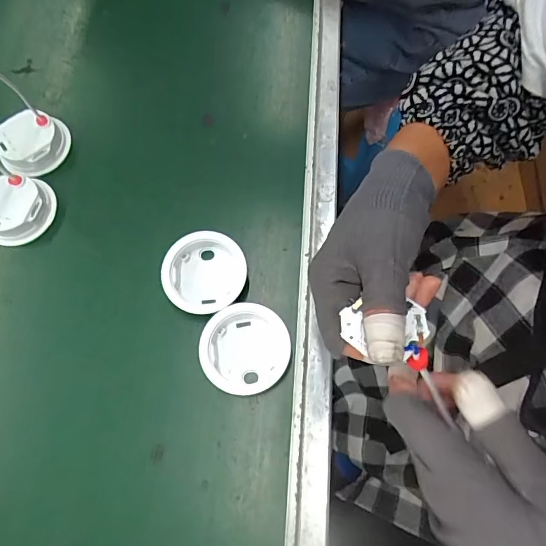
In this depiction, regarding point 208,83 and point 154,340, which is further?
point 208,83

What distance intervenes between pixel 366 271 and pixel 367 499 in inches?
15.57

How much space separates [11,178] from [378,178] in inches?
13.48

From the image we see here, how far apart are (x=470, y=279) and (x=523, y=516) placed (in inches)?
10.88

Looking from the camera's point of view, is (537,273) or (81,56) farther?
(81,56)

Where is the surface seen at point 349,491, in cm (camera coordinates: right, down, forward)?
(9.9, 28.3, 56.3)

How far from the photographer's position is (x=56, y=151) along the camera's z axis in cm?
42.5

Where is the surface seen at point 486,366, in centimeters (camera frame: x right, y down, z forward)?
(19.0, 8.3, 38.2)

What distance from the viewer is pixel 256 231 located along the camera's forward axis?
401 millimetres

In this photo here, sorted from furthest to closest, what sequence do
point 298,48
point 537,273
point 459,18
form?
point 459,18 > point 298,48 > point 537,273

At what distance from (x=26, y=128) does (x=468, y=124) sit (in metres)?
0.41

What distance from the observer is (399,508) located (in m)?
0.48

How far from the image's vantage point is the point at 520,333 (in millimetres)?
366

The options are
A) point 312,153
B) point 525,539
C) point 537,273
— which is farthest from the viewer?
point 312,153

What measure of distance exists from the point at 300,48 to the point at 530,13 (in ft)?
0.81

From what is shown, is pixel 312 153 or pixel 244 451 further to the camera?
pixel 312 153

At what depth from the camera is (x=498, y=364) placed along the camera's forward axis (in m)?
0.38

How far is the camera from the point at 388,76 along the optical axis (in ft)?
2.35

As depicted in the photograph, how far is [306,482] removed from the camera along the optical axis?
0.33m

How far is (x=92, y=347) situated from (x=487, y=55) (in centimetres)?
41.4

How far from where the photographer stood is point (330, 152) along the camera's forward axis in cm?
41.8

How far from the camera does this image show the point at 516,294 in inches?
14.92

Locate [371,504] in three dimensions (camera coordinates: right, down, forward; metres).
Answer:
(0.116, 0.274, 0.516)
